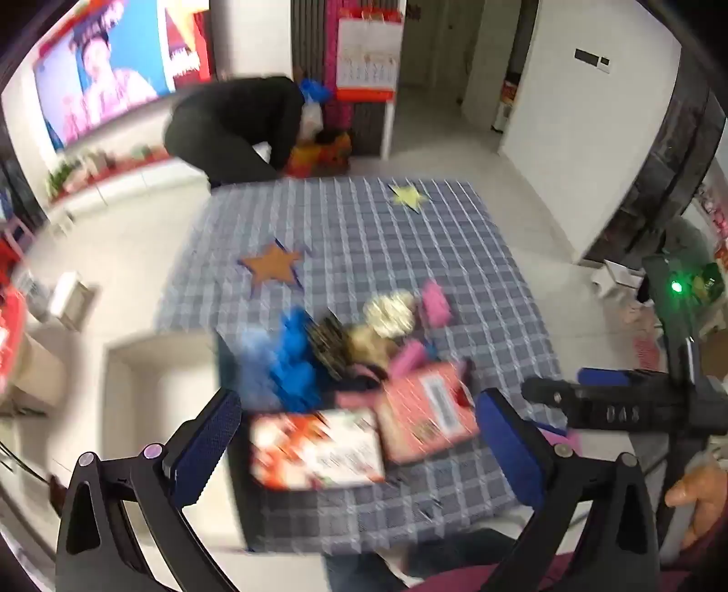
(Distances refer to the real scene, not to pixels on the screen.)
How far are point (139, 411) and point (579, 284) from each other? approximately 209.2 centimetres
How far are point (323, 436) and point (452, 119) from each other? approximately 375.1 centimetres
How far are point (516, 479) and point (275, 513) from each other? approximately 32.4 centimetres
